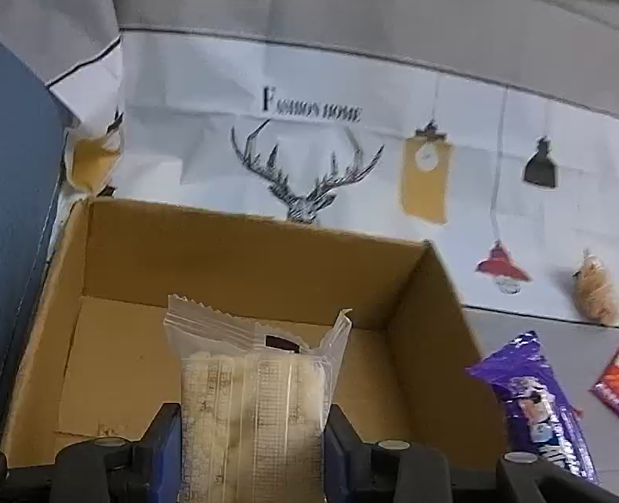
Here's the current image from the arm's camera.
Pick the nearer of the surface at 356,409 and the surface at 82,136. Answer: the surface at 356,409
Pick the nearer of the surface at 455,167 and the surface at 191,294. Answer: the surface at 191,294
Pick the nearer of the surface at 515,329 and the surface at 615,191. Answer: the surface at 515,329
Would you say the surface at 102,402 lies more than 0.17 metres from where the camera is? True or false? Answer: true
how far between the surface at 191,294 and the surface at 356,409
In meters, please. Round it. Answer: 0.16 metres
